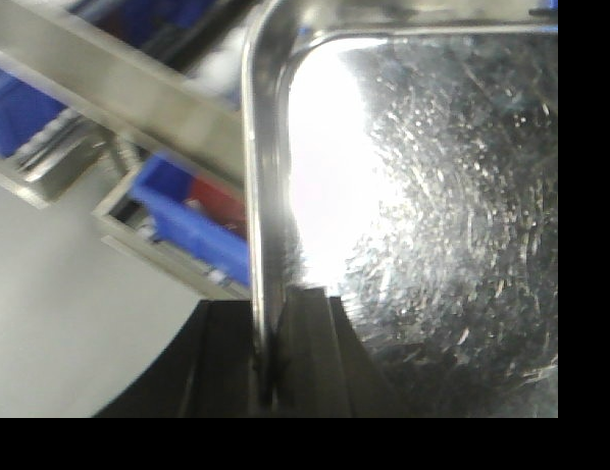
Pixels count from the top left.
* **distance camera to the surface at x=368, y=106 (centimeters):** 13.8
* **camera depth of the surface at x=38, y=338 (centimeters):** 111.2
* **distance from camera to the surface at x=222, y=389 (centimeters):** 8.4
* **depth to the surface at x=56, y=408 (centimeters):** 107.3
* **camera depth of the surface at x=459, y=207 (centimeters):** 13.8
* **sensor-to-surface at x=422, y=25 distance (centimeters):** 14.1
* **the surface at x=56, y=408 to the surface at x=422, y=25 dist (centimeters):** 116.0
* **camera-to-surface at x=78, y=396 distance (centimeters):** 108.8
